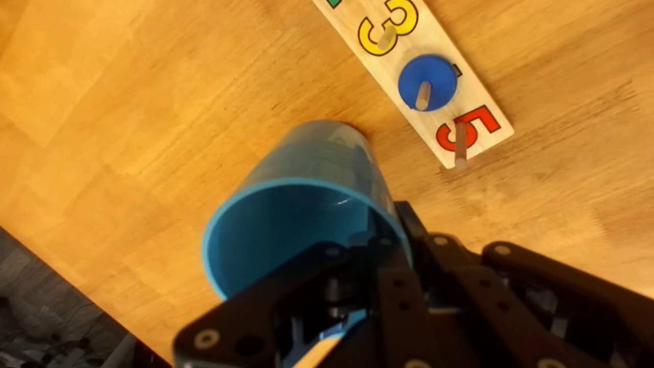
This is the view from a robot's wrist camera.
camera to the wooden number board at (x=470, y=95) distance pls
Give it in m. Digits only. 0.253
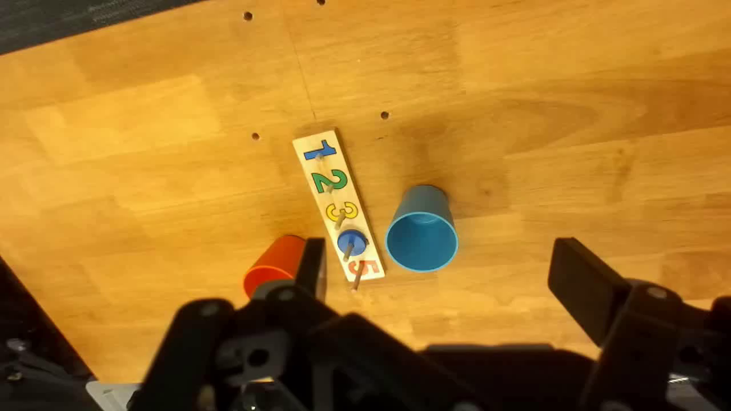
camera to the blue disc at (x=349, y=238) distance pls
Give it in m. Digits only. 0.536
